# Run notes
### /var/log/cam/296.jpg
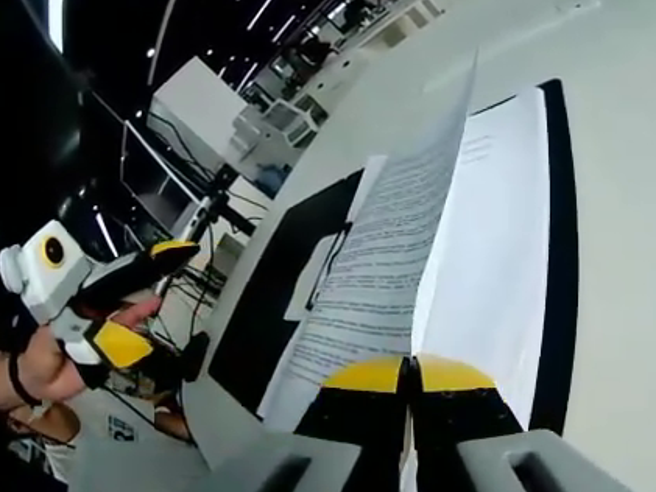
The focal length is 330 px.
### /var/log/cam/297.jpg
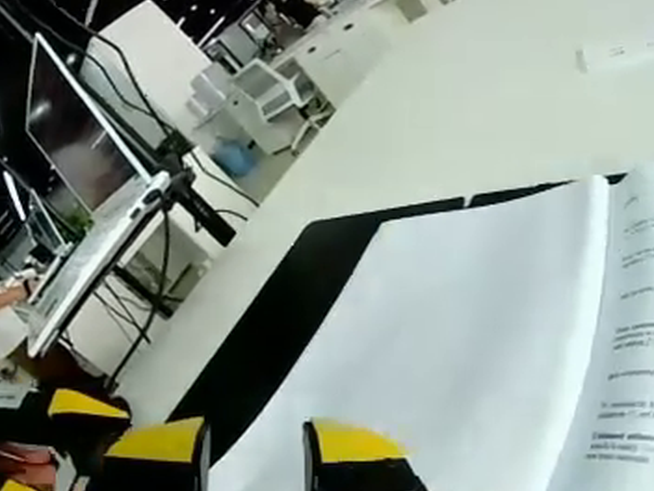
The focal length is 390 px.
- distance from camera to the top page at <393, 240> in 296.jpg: 24.4 centimeters
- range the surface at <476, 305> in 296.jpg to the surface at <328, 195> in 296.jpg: 33.8 centimeters
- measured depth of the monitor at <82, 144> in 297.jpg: 44.1 centimeters
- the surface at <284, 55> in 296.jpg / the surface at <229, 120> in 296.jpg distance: 155.8 centimeters
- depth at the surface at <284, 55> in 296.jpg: 473.9 centimeters
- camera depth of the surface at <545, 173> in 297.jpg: 23.1 centimeters
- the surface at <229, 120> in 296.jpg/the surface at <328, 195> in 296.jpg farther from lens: the surface at <229, 120> in 296.jpg
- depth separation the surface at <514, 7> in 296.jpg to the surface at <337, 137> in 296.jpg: 27.7 centimeters
